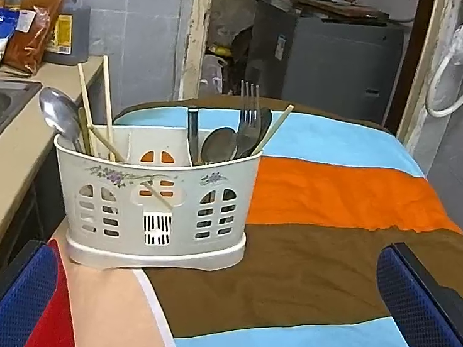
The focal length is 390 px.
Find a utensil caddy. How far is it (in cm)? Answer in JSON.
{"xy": [121, 225], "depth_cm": 33.9}
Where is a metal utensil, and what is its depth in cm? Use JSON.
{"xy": [218, 148], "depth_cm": 37.8}
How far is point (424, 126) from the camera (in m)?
1.13
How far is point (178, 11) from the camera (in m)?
0.93
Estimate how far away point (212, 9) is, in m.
2.18
